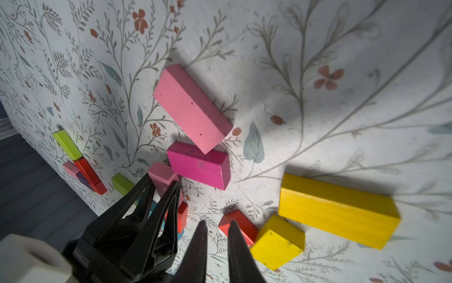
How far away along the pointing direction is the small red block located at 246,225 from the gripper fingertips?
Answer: ~4.7 centimeters
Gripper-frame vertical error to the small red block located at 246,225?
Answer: down by 6.1 centimeters
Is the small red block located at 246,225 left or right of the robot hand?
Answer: right
